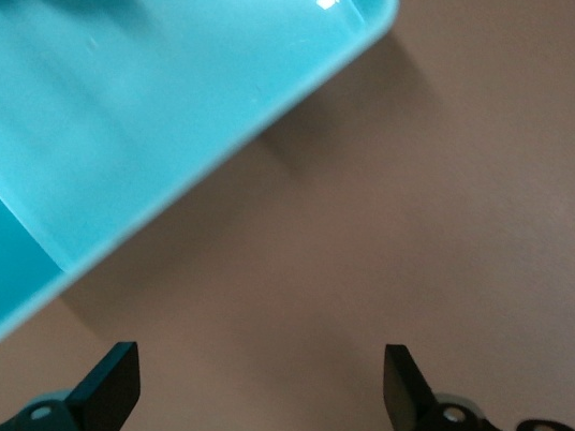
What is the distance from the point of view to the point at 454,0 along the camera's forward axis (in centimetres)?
23.1

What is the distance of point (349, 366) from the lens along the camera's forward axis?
1.064 ft

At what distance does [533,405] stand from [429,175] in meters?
0.193

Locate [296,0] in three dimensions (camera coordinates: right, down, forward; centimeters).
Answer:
(0.5, -12.9, 24.6)

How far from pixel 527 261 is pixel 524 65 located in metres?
0.123

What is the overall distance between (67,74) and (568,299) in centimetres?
37.6

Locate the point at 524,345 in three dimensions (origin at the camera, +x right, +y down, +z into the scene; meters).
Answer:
(0.166, 0.092, 0.291)

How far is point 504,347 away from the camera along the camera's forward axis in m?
0.294

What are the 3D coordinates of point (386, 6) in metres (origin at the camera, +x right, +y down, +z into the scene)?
(0.036, -0.076, 0.149)

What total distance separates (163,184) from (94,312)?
5.52 inches

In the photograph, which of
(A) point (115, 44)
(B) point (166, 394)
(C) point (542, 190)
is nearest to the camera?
(C) point (542, 190)

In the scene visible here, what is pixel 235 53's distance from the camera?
263 mm

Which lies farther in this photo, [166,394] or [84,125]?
[166,394]

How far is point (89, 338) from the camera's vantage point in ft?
1.202

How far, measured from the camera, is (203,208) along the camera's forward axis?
0.304 meters

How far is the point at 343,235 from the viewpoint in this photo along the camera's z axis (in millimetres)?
290

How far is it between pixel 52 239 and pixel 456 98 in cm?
32.1

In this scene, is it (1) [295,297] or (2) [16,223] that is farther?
(2) [16,223]

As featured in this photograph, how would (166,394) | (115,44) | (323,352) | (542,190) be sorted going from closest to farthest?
(542,190)
(115,44)
(323,352)
(166,394)

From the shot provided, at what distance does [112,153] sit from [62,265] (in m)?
0.112

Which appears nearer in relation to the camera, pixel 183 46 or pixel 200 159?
pixel 183 46

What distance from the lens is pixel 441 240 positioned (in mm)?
278

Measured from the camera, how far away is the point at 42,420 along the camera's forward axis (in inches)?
4.09
